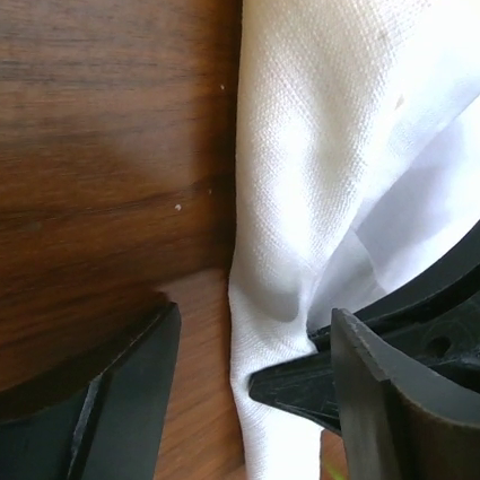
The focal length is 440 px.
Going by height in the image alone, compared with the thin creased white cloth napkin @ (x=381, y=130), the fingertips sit lower.
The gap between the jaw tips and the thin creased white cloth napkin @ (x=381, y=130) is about 7.2 cm.
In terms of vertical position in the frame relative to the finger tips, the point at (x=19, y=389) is further down.
